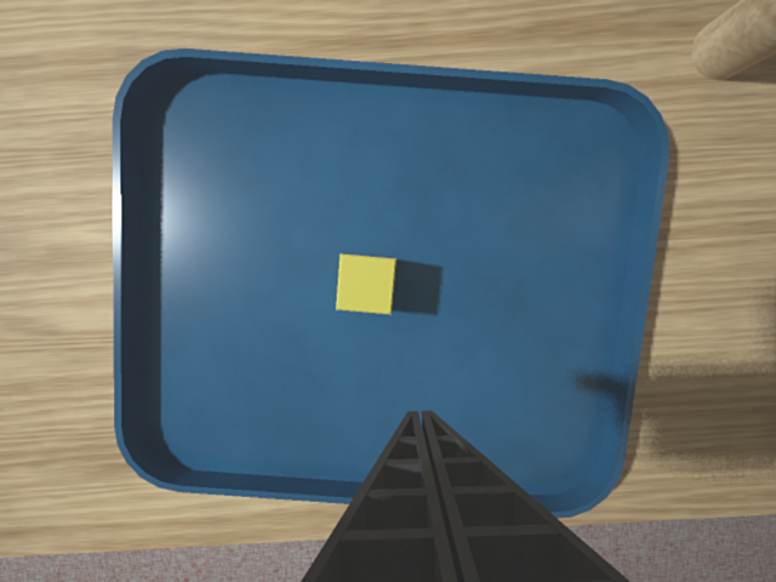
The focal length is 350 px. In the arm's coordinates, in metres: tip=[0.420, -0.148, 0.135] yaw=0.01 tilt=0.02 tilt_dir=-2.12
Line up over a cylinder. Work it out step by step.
Cylinder: pixel (736, 39)
Going straight down, the gripper lands at: (405, 345)
Error right in the picture ~ 0.172 m
Error up in the picture ~ 0.162 m
Picture right, in the arm's axes = (cos(yaw), sin(yaw)) = (cos(0.01), sin(0.01)) = (1.000, 0.010)
Picture up, in the arm's axes = (-sin(yaw), cos(yaw)) = (-0.010, 1.000)
Move = error right * picture right + error up * picture up = 0.172 * (1.000, 0.010) + 0.162 * (-0.010, 1.000) = (0.170, 0.164) m
New position = tip + move = (0.420, -0.148) + (0.170, 0.164) = (0.590, 0.016) m
Distance to move = sqrt(0.170**2 + 0.164**2) = 0.236 m
Already lined up (within 0.02 m)? 0.236 >= 0.02, so no
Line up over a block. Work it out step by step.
Block: pixel (365, 284)
Going straight down, the gripper lands at: (405, 345)
Error right in the picture ~ -0.022 m
Error up in the picture ~ 0.041 m
Picture right, in the arm's axes = (cos(yaw), sin(yaw)) = (cos(0.01), sin(0.01)) = (1.000, 0.010)
Picture up, in the arm's axes = (-sin(yaw), cos(yaw)) = (-0.010, 1.000)
Move = error right * picture right + error up * picture up = -0.022 * (1.000, 0.010) + 0.041 * (-0.010, 1.000) = (-0.022, 0.041) m
New position = tip + move = (0.420, -0.148) + (-0.022, 0.041) = (0.398, -0.107) m
Distance to move = sqrt((-0.022)**2 + 0.041**2) = 0.047 m
Already lined up (within 0.02 m)? 0.047 >= 0.02, so no
